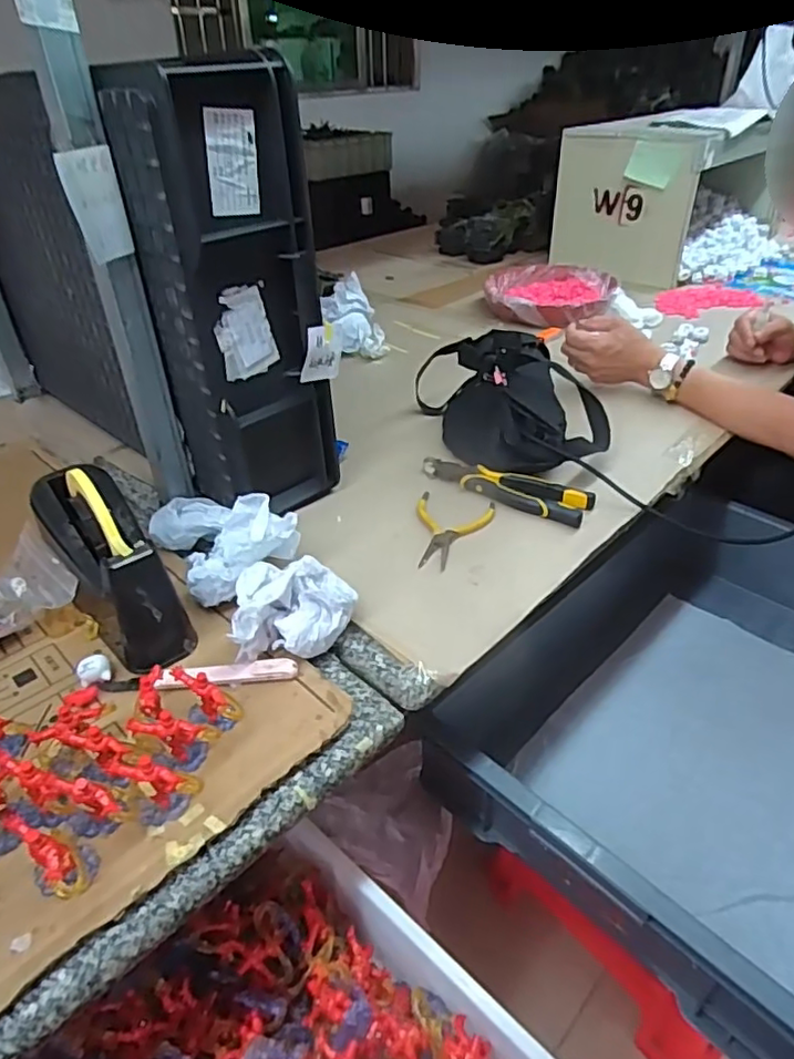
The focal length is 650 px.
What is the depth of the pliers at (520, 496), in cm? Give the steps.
Edge pixels: (423, 462), (590, 511)
Physical span across the line of sight ≈ 19.4 cm
Span in pixels = √((590 − 423)² + (511 − 462)²) = 174 px
Distance from the camera = focal length × physical span / span in pixels = 650 × 19.4 / 174 = 72.5 cm
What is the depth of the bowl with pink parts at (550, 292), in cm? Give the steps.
Edge pixels: (483, 289), (611, 300)
Physical span across the line of sight ≈ 24.8 cm
Span in pixels = √((611 − 483)² + (300 − 289)²) = 128 px
Distance from the camera = focal length × physical span / span in pixels = 650 × 24.8 / 128 = 125.9 cm
